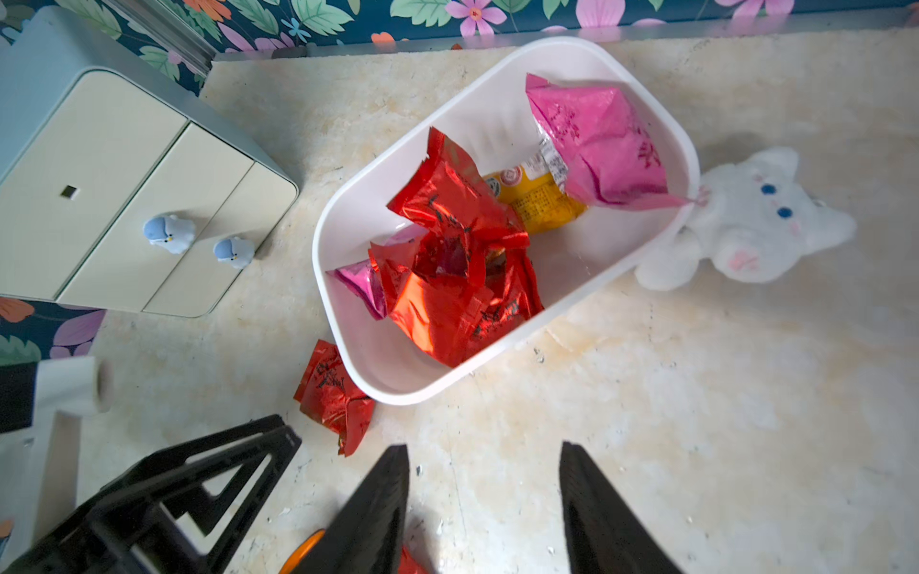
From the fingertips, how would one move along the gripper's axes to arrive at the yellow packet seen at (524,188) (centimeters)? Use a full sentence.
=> Expressed in the hand's own frame, the displacement to the yellow packet seen at (524,188) is 3.5cm to the right, 4.4cm up and 15.7cm forward.
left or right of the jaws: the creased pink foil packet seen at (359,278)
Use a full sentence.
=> Relative to my fingers, the creased pink foil packet seen at (359,278) is on my left.
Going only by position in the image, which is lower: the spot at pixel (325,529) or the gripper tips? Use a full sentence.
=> In the image, the spot at pixel (325,529) appears lower than the gripper tips.
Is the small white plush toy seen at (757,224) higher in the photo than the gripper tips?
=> Yes.
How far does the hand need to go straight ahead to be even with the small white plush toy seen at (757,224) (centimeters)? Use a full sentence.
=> Looking down the gripper's axis, the fingertips are behind the small white plush toy seen at (757,224) by 11.5cm.
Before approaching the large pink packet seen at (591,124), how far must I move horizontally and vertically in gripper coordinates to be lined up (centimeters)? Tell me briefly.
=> Shift 6.8cm to the right and 8.0cm up.
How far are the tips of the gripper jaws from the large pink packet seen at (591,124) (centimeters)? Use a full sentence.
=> From the end effector fingertips to the large pink packet seen at (591,124) it is 17.5cm.
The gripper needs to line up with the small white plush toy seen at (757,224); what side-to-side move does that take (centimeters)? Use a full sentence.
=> For the fingers to line up with the small white plush toy seen at (757,224), the hand should shift 16.1cm to the right.
